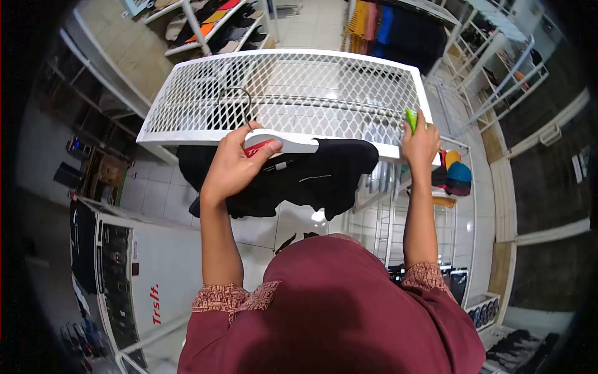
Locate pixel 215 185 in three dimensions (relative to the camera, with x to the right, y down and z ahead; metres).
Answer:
(-0.133, 0.000, 0.248)

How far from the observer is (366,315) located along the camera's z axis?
0.190 metres

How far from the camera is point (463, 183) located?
0.857 m

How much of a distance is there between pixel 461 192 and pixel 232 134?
116.5 cm

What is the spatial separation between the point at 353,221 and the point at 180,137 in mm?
1298

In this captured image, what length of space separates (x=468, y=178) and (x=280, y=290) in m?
1.157

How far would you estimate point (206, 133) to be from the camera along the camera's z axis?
0.446 metres

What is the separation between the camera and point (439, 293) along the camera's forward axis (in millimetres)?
229

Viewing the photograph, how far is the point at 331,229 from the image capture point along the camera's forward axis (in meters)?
1.454

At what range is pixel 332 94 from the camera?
0.820 metres

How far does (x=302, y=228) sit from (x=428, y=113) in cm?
114.8

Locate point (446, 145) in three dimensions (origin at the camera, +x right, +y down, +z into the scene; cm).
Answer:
(138.1, -40.8, 155.2)

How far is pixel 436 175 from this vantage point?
2.999ft

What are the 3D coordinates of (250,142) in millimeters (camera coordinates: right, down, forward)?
(-90, -66, 277)

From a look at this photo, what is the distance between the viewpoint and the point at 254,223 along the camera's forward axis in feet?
4.571

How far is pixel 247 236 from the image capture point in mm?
1376
